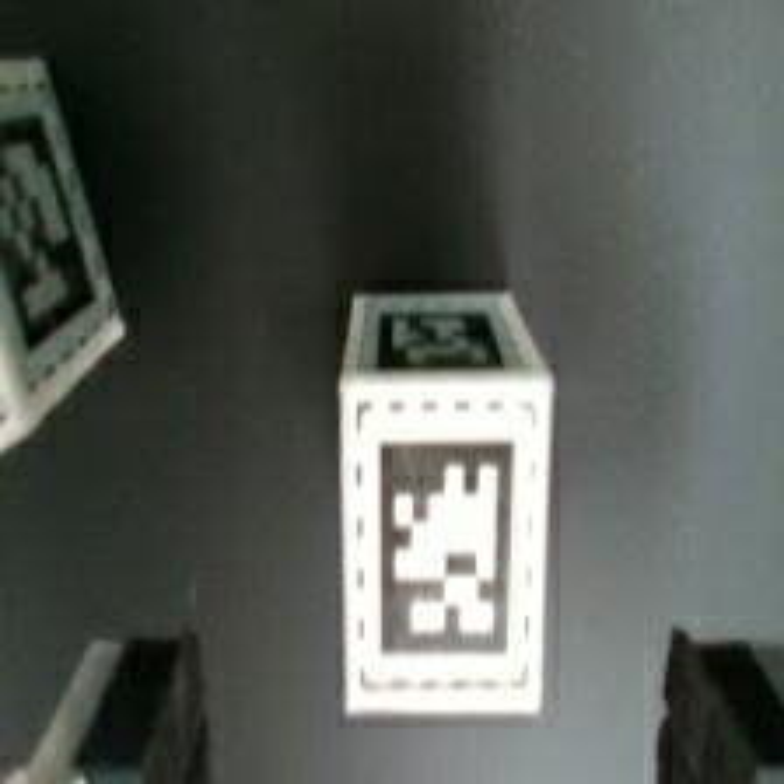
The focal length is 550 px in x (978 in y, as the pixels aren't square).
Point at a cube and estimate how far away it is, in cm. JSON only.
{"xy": [446, 397], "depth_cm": 8.0}
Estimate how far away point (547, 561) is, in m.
0.12
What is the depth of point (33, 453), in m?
0.11
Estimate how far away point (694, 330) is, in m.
0.11
